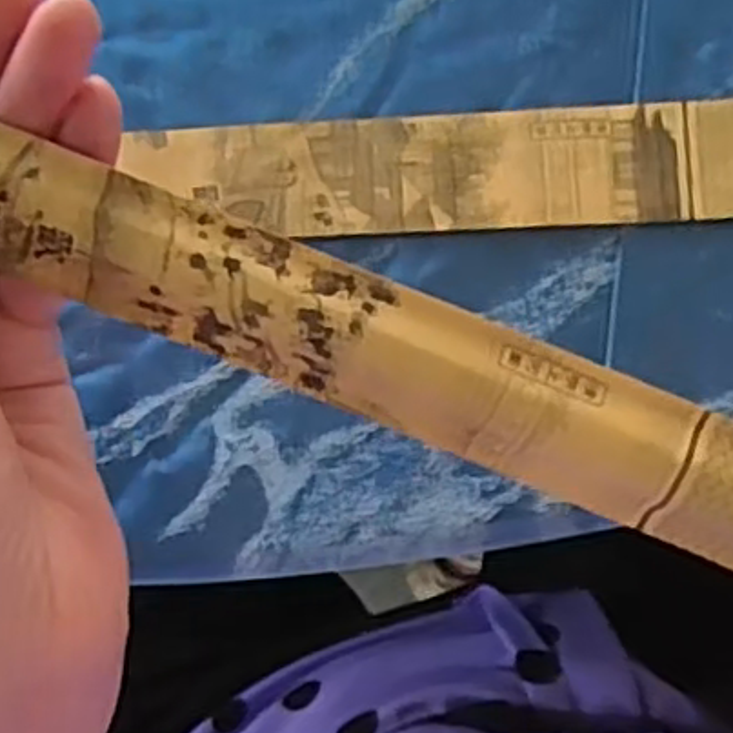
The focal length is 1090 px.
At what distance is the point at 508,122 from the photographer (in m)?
0.28

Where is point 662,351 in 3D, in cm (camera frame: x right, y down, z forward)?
(7.4, -0.4, 28.5)

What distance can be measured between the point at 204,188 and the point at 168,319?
3.38 inches

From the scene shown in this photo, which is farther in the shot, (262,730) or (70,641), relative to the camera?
(262,730)

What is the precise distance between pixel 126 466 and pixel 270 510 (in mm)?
40

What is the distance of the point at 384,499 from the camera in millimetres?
284

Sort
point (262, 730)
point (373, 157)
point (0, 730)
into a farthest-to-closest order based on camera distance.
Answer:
point (262, 730) > point (373, 157) > point (0, 730)

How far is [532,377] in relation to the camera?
206 millimetres

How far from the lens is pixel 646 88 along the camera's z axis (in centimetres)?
29.0

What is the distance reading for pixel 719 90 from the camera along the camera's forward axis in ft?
0.95

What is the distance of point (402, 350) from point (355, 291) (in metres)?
0.01

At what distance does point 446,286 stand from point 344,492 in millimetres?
60

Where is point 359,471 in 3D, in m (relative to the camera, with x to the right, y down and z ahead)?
(-0.002, 0.027, 0.284)

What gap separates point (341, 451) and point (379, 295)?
0.09 m

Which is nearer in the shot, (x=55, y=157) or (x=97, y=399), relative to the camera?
(x=55, y=157)

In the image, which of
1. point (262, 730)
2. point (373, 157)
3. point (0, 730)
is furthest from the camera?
point (262, 730)

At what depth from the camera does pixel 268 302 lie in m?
0.20

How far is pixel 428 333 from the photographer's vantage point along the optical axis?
20.4 centimetres

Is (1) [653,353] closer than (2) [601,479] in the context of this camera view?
No

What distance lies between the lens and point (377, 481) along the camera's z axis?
11.18 inches

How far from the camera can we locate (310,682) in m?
0.44

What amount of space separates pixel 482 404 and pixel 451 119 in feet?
0.35

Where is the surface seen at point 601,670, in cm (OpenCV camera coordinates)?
(8.0, 10.5, 39.2)
